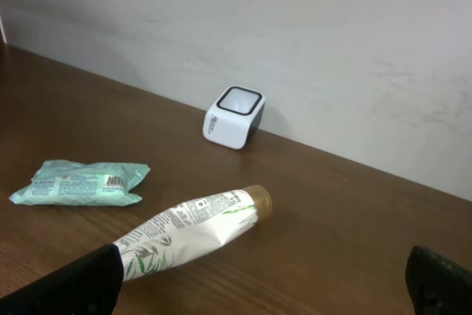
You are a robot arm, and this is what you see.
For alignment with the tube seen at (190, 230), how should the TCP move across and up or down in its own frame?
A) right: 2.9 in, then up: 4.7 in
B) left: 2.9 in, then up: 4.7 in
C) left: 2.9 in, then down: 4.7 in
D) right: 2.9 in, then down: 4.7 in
C
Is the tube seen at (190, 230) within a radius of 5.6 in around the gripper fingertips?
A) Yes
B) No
B
